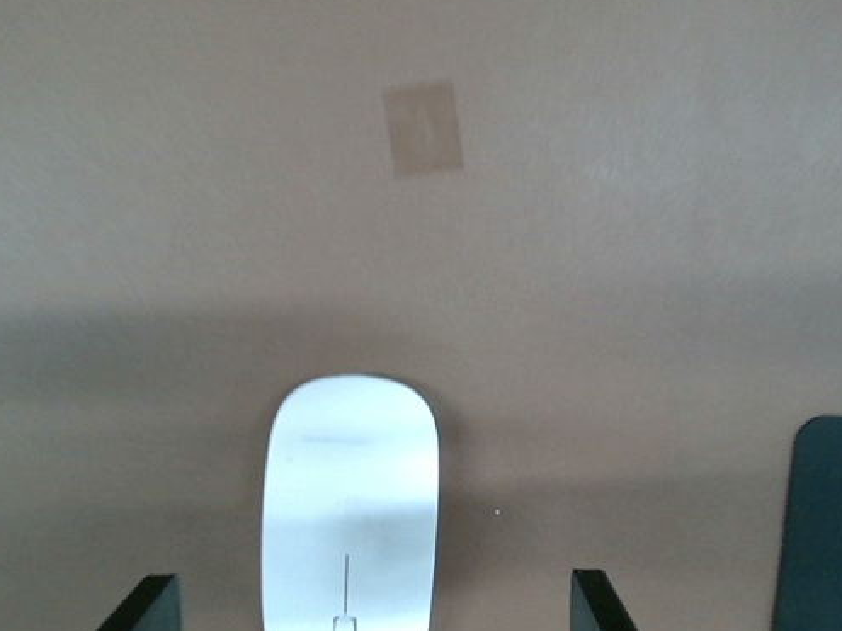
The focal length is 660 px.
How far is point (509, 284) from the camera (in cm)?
23.1
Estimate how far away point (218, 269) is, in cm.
22.9
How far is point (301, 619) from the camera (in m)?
0.23
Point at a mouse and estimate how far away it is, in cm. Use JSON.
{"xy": [352, 526], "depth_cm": 22.3}
